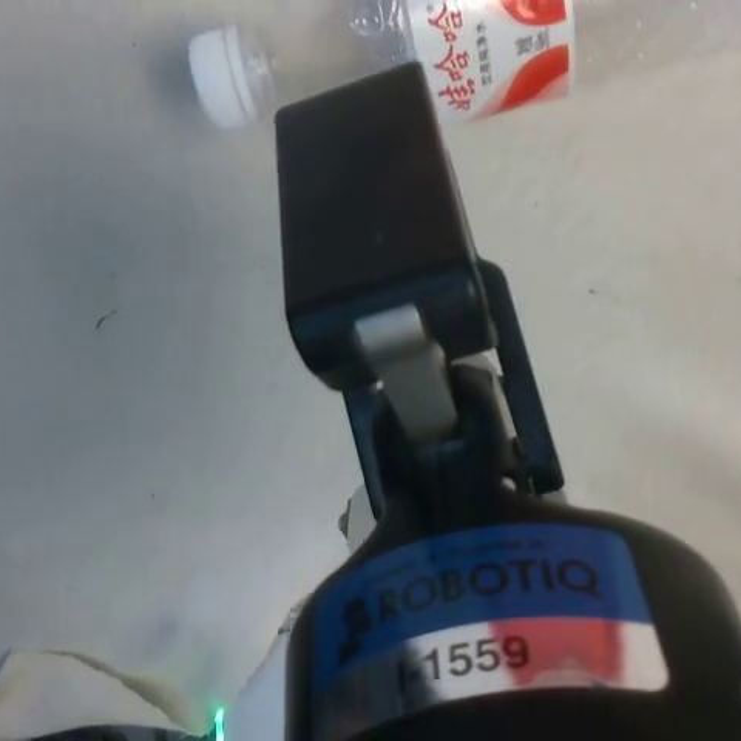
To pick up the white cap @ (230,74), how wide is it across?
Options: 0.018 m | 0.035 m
0.018 m
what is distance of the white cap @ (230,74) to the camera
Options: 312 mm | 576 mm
312 mm
